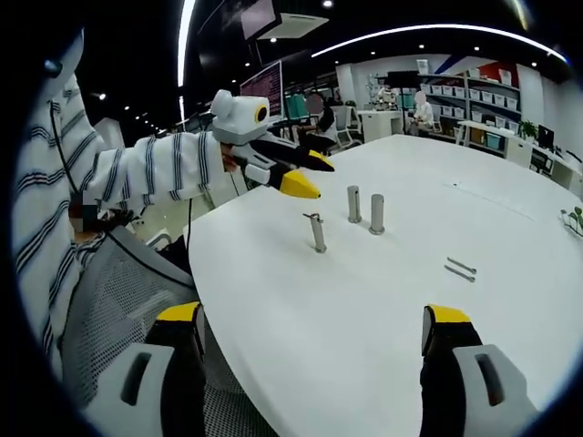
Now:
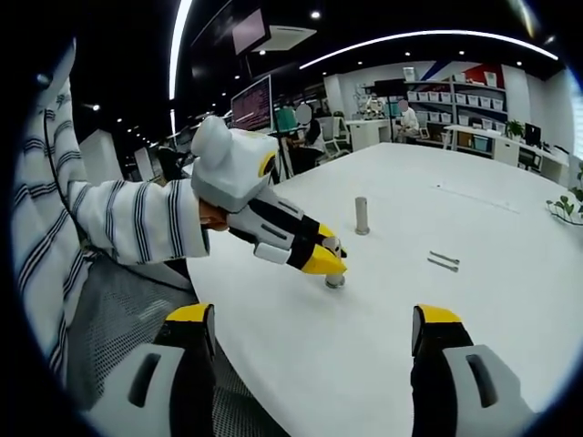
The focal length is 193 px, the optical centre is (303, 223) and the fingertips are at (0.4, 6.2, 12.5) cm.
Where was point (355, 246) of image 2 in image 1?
[369, 245]
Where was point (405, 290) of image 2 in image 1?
[420, 295]
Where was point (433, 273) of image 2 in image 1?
[450, 281]
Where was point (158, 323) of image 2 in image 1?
[153, 321]
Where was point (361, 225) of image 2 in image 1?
[376, 224]
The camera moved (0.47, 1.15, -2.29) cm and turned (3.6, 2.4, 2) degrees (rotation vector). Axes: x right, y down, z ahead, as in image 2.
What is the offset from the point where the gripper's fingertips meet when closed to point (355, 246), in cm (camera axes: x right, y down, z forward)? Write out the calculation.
Match in image 1: (369, 245)
Lens distortion: small
Without the rotation = (369, 245) rotated by (-3.6, -2.4, -2) degrees = (362, 255)
Parallax in y = 255 − 246 = 9 px, too small to triangulate
Estimated depth ≈ 30.8 cm
Right of the camera ≈ 8.5 cm
Down from the camera ≈ 3.8 cm
Offset = (right, down, depth) − fingertips = (8.5, 3.8, 30.8) − (0.4, 6.2, 12.5) = (8.1, -2.4, 18.3) cm
Would the fingertips close on that exact spot? no
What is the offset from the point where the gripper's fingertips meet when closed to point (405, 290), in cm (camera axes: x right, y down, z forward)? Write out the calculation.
Match in image 1: (420, 295)
Lens distortion: too large to triangulate
Estimated depth ≈ 21.0 cm
Right of the camera ≈ 12.9 cm
Down from the camera ≈ 8.6 cm
Offset = (right, down, depth) − fingertips = (12.9, 8.6, 21.0) − (0.4, 6.2, 12.5) = (12.5, 2.4, 8.5) cm
Would the fingertips close on that exact spot? no
